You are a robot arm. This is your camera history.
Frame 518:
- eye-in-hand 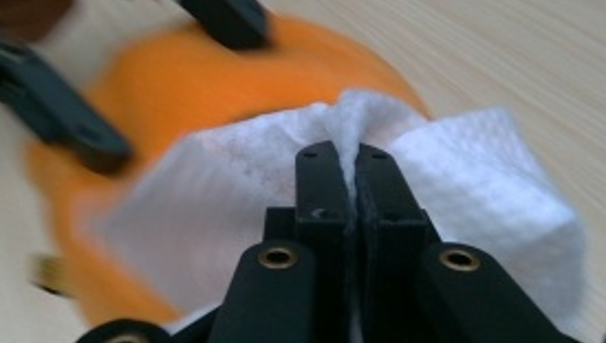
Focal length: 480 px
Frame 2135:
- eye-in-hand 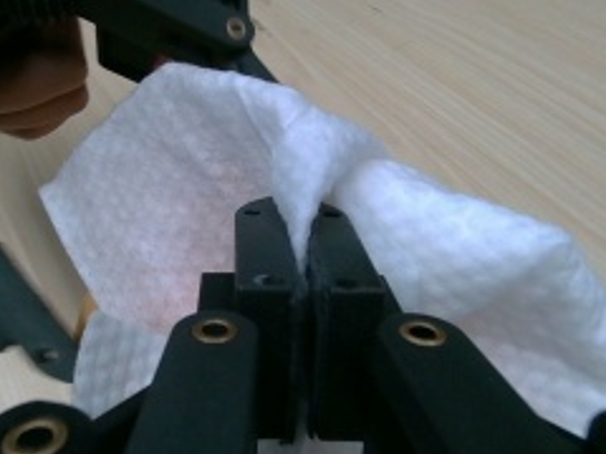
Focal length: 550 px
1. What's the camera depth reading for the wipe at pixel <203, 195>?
12.3 cm
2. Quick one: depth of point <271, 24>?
38.0 cm
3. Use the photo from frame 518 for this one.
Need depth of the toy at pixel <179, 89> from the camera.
12.5 cm
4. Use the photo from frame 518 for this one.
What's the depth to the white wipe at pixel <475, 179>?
9.8 cm
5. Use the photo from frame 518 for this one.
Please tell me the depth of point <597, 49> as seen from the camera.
28.1 cm
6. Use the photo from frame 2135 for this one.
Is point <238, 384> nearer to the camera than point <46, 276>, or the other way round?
point <238, 384>
